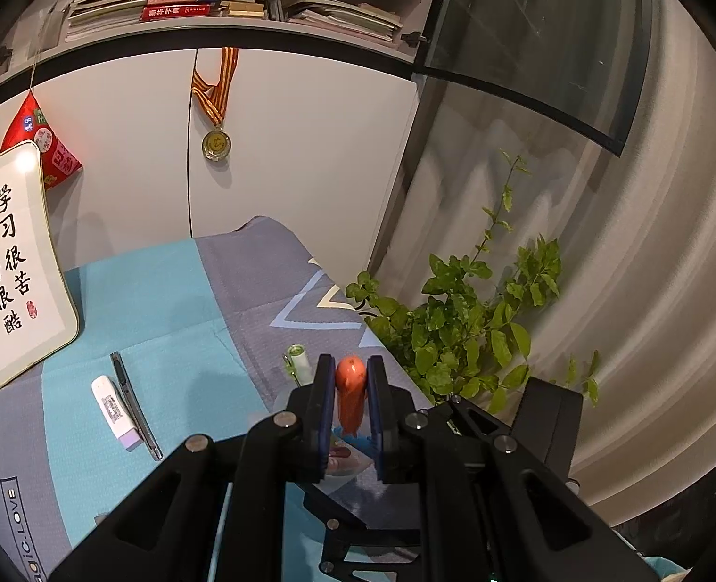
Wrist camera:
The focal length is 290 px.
- distance camera to the spot at pixel (196, 148): 44.2 cm
- the spot at pixel (196, 148) / the spot at pixel (580, 381) distance: 93.4 cm
- spatial distance the spot at pixel (404, 207) to the spot at pixel (277, 333): 68.0 cm
- further back: the spot at pixel (404, 207) or the spot at pixel (516, 271): the spot at pixel (404, 207)
- depth order the spot at pixel (580, 381) vs the spot at pixel (417, 163) - farther: the spot at pixel (417, 163)
- measured depth of the spot at pixel (327, 159): 61.6 cm
- distance camera to the spot at pixel (277, 333): 30.9 cm
- the spot at pixel (417, 163) ↔ the spot at pixel (516, 271) distance: 41.7 cm
